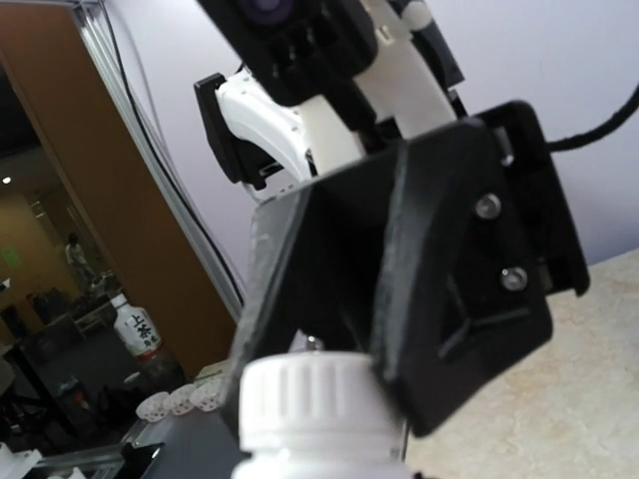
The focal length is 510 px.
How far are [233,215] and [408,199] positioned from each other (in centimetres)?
77.0

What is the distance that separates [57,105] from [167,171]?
3.097 ft

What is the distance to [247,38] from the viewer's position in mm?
132

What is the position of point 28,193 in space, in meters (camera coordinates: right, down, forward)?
(-2.706, -0.443, 4.429)

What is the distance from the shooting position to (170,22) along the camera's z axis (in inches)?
30.32

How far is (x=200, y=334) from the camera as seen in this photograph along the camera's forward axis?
171.8 centimetres

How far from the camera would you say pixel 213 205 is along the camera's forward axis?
86.6cm

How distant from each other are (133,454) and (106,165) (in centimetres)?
104.6

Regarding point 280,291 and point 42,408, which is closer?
point 280,291

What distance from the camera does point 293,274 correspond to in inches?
4.99

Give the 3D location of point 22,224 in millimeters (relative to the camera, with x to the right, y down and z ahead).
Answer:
(-2686, -146, 4298)

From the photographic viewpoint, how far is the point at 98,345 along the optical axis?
11.239 ft

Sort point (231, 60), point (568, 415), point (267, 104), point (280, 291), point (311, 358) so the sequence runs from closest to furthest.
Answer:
point (311, 358) → point (280, 291) → point (267, 104) → point (568, 415) → point (231, 60)

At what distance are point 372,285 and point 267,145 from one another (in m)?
0.268

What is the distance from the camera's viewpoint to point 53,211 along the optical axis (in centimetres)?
433.2

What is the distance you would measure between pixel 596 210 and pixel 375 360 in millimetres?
769

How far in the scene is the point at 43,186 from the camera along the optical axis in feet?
14.482

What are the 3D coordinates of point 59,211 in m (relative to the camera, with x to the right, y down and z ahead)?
(-2.315, -0.262, 4.328)

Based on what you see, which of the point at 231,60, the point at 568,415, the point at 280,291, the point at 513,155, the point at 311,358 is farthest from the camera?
the point at 231,60

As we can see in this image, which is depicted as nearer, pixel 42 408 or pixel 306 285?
pixel 306 285

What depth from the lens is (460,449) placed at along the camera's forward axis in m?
0.504

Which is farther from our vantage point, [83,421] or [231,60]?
[83,421]

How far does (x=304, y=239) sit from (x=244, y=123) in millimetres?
313
